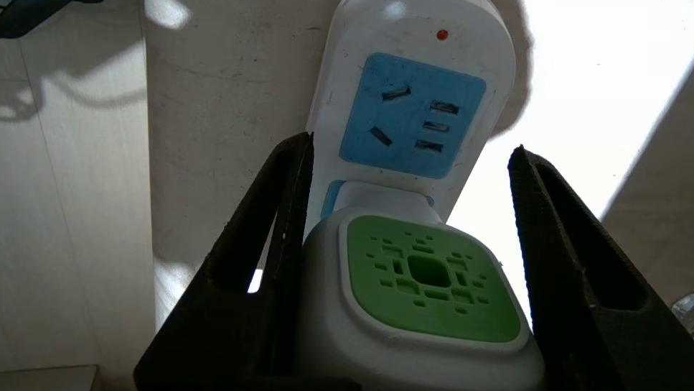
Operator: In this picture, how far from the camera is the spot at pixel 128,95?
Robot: About 959 mm.
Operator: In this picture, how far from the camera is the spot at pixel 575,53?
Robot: About 173 mm.
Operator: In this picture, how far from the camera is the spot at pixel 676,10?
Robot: About 170 mm.
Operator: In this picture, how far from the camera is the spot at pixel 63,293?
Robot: About 1208 mm.
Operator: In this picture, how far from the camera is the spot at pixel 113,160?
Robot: About 1032 mm.
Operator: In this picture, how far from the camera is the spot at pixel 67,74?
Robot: About 918 mm.
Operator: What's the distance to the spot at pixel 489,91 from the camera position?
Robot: The depth is 136 mm.
